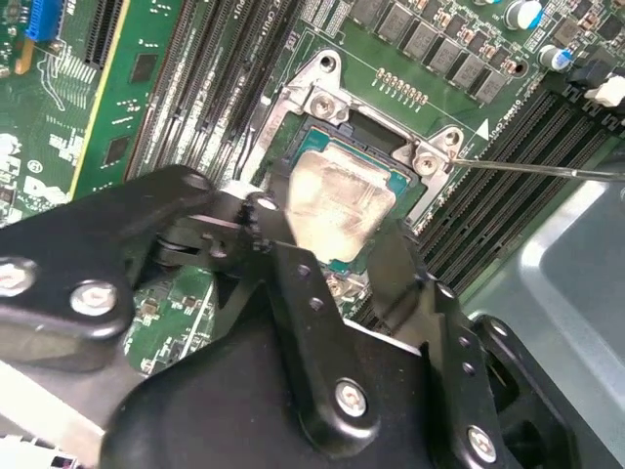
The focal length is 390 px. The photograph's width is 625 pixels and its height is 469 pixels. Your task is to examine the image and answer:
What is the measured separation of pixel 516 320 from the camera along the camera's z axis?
0.550ft

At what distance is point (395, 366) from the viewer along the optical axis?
8.4 centimetres

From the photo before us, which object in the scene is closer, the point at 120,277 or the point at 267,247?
the point at 120,277

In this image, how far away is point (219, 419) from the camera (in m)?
0.06

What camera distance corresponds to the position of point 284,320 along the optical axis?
0.244ft

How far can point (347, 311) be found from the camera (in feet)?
0.64

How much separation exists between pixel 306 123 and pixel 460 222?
8.1 centimetres

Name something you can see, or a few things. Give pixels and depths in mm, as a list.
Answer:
- thin locking lever (547,169): 112 mm
- cpu (336,200): 154 mm

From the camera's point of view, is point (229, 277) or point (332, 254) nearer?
point (229, 277)

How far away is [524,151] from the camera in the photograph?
15.2 centimetres

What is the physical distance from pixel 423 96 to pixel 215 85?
0.07m

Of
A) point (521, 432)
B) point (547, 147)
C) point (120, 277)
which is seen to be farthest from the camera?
point (547, 147)

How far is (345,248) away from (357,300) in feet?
0.12

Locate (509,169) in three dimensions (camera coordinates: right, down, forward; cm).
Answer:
(7.7, -2.5, 14.9)

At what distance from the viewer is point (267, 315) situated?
0.261 ft

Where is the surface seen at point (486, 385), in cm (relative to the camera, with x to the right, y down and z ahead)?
(3.8, 3.3, 8.3)

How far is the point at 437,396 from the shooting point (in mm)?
76
